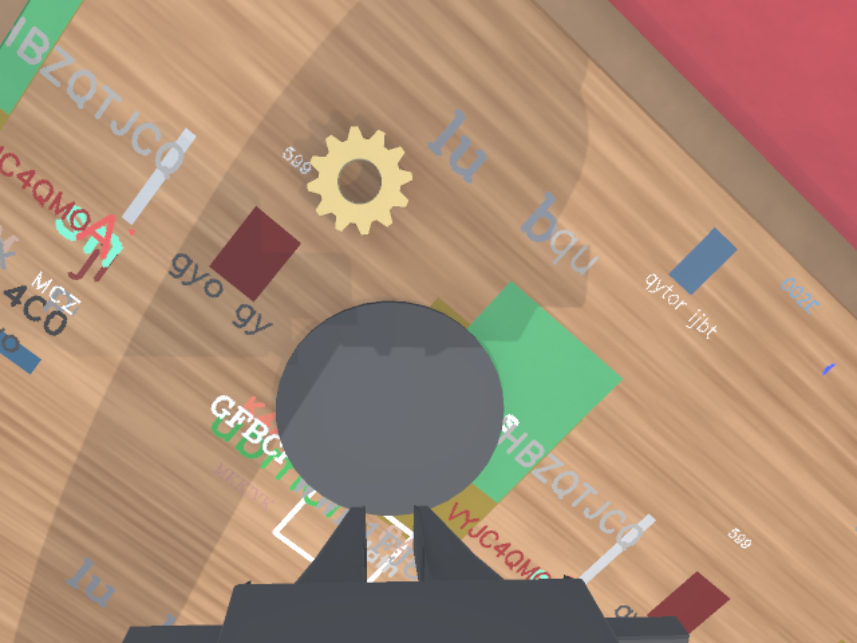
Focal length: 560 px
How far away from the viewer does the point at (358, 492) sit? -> 25.5 cm.
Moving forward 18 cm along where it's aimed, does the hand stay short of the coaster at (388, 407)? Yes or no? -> No.
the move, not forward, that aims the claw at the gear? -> Left by 1.0 cm, up by 10.9 cm.
